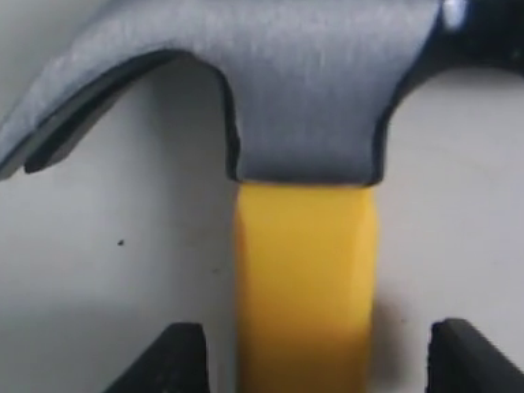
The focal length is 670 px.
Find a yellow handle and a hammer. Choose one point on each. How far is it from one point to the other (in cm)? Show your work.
Yellow handle: at (306, 238), depth ≈ 10.7 cm
Hammer: at (318, 29), depth ≈ 9.9 cm
Offset across the image ≈ 3.1 cm
Depth offset = 10.7 - 9.9 = 0.8 cm
Distance = √(offset across the image² + depth offset²) = √(3.1² + 0.8²) = 3.2 cm
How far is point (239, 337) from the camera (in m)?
0.114
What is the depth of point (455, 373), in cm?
10.1
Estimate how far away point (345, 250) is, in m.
0.107
